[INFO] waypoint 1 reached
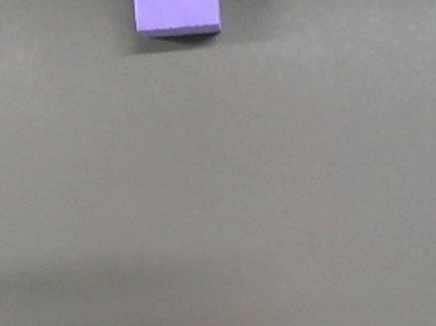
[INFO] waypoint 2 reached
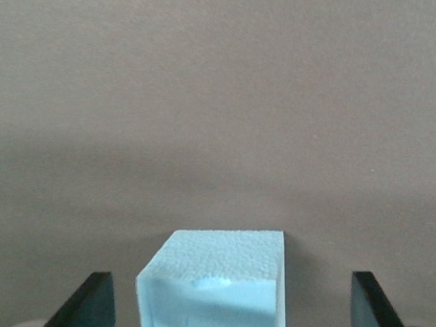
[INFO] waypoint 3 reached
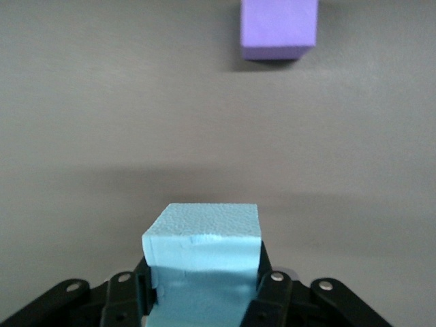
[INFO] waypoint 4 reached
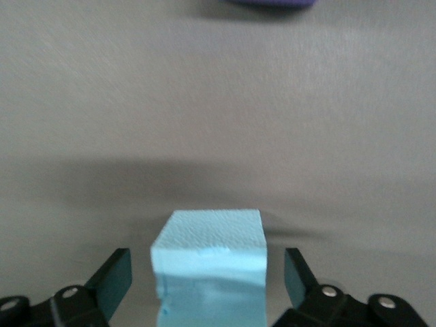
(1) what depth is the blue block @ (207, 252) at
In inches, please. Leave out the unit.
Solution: 5
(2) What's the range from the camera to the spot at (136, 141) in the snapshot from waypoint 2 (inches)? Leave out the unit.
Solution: 9
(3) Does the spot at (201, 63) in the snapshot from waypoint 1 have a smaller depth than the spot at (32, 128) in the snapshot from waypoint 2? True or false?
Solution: False
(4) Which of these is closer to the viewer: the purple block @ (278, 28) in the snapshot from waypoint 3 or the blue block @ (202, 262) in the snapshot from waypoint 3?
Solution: blue block
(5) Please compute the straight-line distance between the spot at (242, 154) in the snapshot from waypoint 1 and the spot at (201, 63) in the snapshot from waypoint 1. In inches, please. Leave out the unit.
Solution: 3
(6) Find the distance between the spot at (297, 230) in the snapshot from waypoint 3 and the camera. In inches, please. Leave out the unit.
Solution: 12
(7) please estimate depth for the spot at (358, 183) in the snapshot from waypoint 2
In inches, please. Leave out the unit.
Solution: 8
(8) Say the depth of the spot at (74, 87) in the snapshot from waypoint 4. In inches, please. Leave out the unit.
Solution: 7
